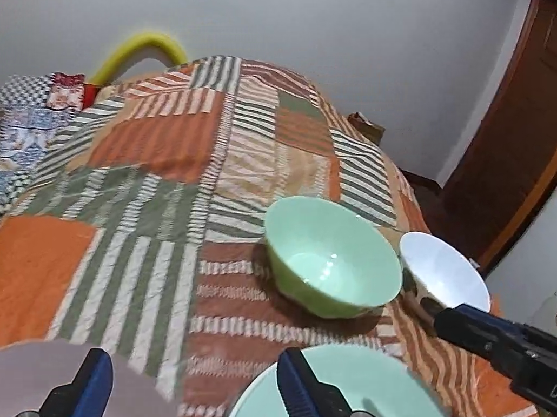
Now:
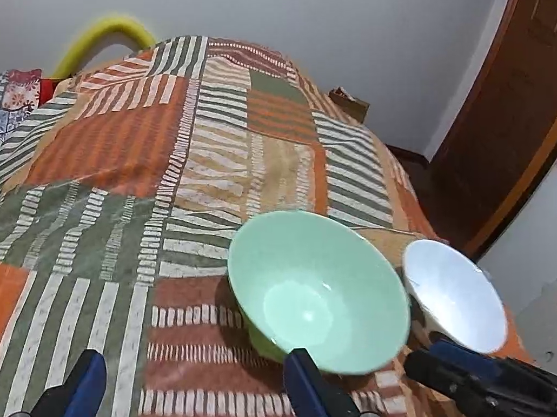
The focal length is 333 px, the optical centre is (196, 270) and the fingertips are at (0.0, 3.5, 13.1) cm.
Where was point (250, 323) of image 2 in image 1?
[282, 270]
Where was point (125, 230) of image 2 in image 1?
[177, 206]
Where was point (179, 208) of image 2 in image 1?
[218, 196]
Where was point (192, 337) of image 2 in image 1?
[233, 282]
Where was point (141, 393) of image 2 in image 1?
[193, 318]
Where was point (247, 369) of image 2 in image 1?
[276, 307]
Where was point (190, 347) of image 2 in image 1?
[231, 288]
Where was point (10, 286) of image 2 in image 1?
[81, 238]
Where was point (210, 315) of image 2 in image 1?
[247, 268]
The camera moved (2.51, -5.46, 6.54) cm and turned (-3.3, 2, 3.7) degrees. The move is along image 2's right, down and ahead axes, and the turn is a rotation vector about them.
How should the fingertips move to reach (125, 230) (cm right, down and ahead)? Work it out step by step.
Match in image 1: (177, 206)
Lens distortion: small
With the camera's turn undone = (177, 206) rotated by (3.3, -2, -3.7) degrees = (160, 187)
Parallax in y = 187 − 230 = -43 px
Pixels from centre = 187 − 270 = -83 px
Depth = (focal length × move down − pixels from centre × move ahead) / parallax = (333 × (-5.46) − (-83) × 6.54) / (-43) = (-1818.18 − (-542.82)) / (-43) = -1275.36 / (-43) = 29.7 cm
Right of the camera = (x − centre x) × depth / focal length = (125 − 196) × 29.7 / 333 = -6.3 cm
Down from the camera = (y − centre y) × depth / focal length = (230 − 270) × 29.7 / 333 = -3.6 cm
From the fingertips = (right, down, depth) − fingertips = (-6.3, -3.6, 29.7) − (0.0, 3.5, 13.1) = (-6.3, -7.1, 16.6) cm
Would the fingertips close on that exact spot? no
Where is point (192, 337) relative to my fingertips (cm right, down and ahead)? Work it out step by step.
Match in image 1: (233, 282)
Lens distortion: small
With the camera's turn undone = (233, 282) rotated by (3.3, -2, -3.7) degrees = (221, 261)
Parallax in y = 261 − 337 = -76 px
Pixels from centre = 261 − 270 = -9 px
Depth = (focal length × move down − pixels from centre × move ahead) / parallax = (333 × (-5.46) − (-9) × 6.54) / (-76) = (-1818.18 − (-58.86)) / (-76) = -1759.32 / (-76) = 23.1 cm
Right of the camera = (x − centre x) × depth / focal length = (192 − 196) × 23.1 / 333 = -0.3 cm
Down from the camera = (y − centre y) × depth / focal length = (337 − 270) × 23.1 / 333 = 4.6 cm
From the fingertips = (right, down, depth) − fingertips = (-0.3, 4.6, 23.1) − (0.0, 3.5, 13.1) = (-0.3, 1.1, 10.0) cm
Would the fingertips close on that exact spot? no
